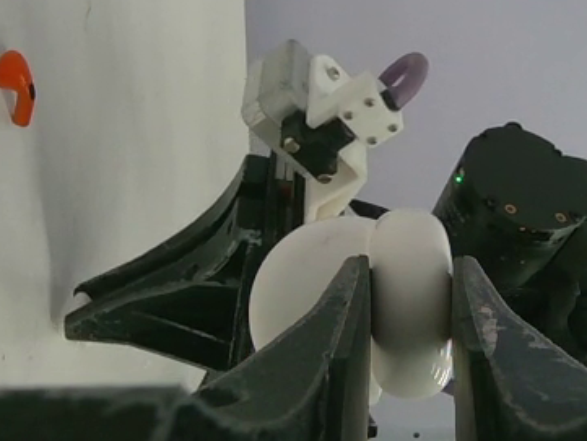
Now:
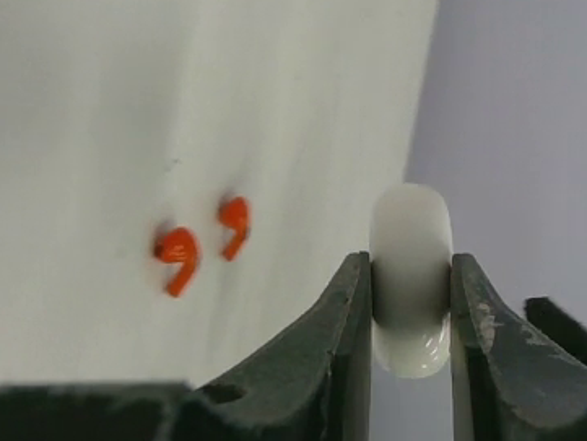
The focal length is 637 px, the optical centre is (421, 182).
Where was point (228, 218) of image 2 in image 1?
[3, 78]
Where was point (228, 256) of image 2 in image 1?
[20, 121]
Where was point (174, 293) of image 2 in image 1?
out of view
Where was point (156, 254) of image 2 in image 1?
out of view
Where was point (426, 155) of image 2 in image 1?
out of view
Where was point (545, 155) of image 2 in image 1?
out of view
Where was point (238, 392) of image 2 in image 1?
on the gripper
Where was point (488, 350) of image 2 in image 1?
on the gripper
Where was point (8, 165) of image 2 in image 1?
out of view
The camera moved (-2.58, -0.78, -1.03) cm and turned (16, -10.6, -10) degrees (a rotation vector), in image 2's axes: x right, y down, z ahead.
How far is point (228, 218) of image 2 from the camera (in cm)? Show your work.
In image 1: (3, 78)
Lens distortion: too large to triangulate
Depth by eye: about 28.6 cm
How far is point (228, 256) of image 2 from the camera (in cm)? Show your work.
In image 1: (20, 121)
Lens distortion: too large to triangulate
Depth by eye: about 29.7 cm
